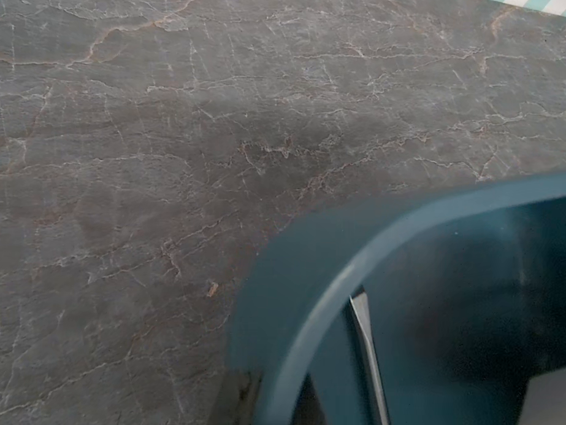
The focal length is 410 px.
[request] Which has the larger distance to the camera, the storage box seen at <497, 194> or point <428, 16>?
1. point <428, 16> 2. the storage box seen at <497, 194>
[reply] 1. point <428, 16>
[request] How far is point <298, 61> from me, looking through this camera?
1. 183 mm 2. 349 mm
[reply] 2. 349 mm
[request] Which is nearer to the camera, would you say: point <201, 7> or point <401, 396>?
1. point <201, 7> 2. point <401, 396>
[reply] 2. point <401, 396>
[request] Quick one: how much further out is point <412, 101> than point <133, 265>?
1. 233 mm 2. 128 mm
[reply] 2. 128 mm
[request] For this image, determine the depth of point <172, 378>.
1. 452 mm 2. 222 mm 3. 1874 mm 4. 920 mm
[reply] 2. 222 mm
[request] Tell me how far it is between the storage box seen at <497, 194> and point <412, 101>.
1. 300 mm 2. 152 mm 3. 77 mm
[reply] 1. 300 mm
